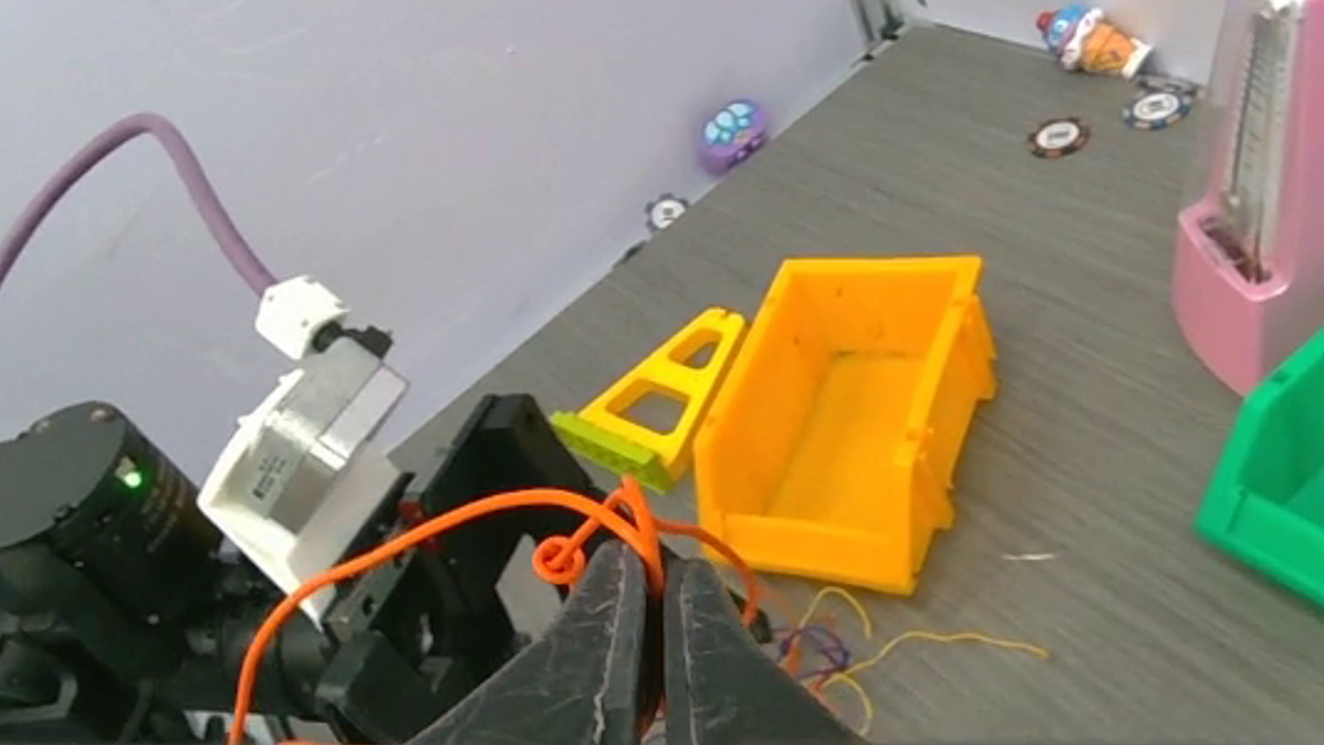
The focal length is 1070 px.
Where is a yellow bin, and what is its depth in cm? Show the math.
Pixel: (835, 426)
Endpoints: (795, 572), (895, 261)
Apparent size = √((895 − 795)² + (572 − 261)²) = 327 px
Actual size ≈ 18.2 cm
Depth = focal length × actual size / apparent size = 1070 × 18.2 / 327 = 59.6 cm
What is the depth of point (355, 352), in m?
0.29
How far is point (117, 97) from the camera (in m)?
0.67
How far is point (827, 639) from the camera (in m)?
0.55
